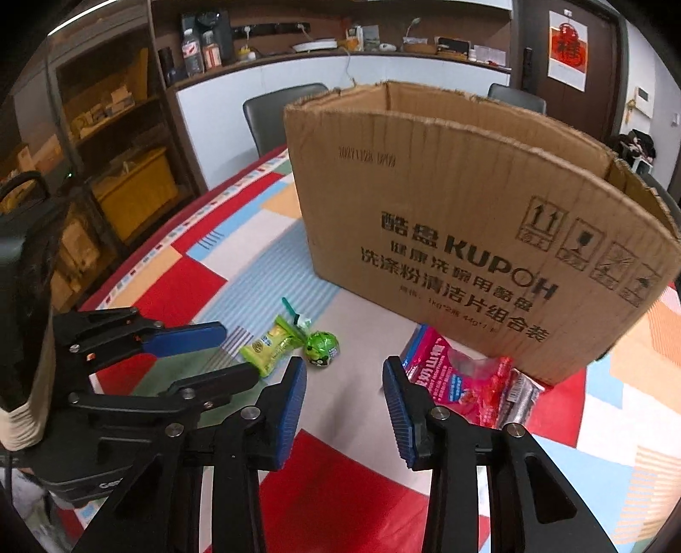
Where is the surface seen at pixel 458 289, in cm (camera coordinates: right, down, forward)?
(6.6, -0.2, 14.3)

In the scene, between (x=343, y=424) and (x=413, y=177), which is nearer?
(x=413, y=177)

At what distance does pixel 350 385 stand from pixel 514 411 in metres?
0.115

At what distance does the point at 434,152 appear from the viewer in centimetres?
9.3

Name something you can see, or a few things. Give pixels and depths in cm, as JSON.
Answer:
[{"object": "pink snack bag", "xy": [460, 379], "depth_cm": 14.1}]

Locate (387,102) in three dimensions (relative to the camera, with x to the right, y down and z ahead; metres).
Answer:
(0.041, -0.184, 0.201)

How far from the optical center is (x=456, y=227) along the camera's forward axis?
115mm

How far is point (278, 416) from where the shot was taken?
78mm

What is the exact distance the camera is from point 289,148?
5.44 inches

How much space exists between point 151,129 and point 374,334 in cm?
169.1

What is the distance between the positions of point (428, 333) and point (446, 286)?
0.140ft

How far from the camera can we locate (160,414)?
8.1cm

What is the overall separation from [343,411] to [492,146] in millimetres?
168

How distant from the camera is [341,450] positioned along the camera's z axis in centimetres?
14.4

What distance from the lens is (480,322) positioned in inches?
5.93

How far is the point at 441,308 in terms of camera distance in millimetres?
164

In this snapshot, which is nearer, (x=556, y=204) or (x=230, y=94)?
(x=556, y=204)

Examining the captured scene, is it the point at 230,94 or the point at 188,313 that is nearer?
the point at 188,313
